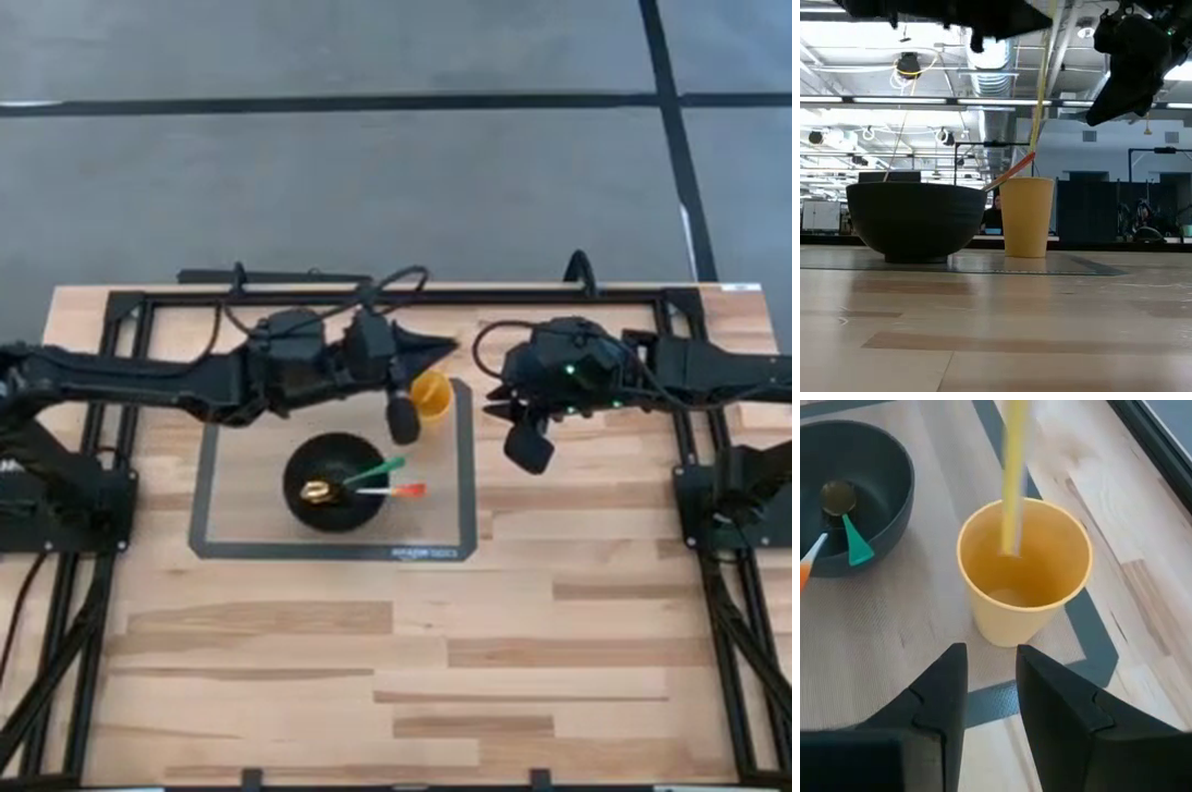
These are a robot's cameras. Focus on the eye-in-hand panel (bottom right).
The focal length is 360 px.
(1) How far ahead along the tool axis is the green utensil at 855,543 from the TCP?
Solution: 14.6 centimeters along the approach axis.
(2) I need the approach-axis distance from the fingertips to the yellow cup at 1024,570.
Solution: 17.6 centimeters forward.
(3) Is the pointing axis of your fingers within 3 centimeters of the yellow cup at 1024,570? Return a boolean.
Solution: false
(4) how much the gripper must go left-right, up-down and front-back for touching the dark bowl at 820,493?
Solution: Estimate: 14.4 centimeters left, 3.2 centimeters up and 25.2 centimeters forward.
(5) How far to the side of the end effector does the green utensil at 855,543 lie?
Solution: It comes to 8.4 centimeters left.
(6) how far up or down should you move the gripper, in its own frame, to line up on the green utensil at 855,543?
Solution: 0.5 centimeters up relative to the gripper axis.
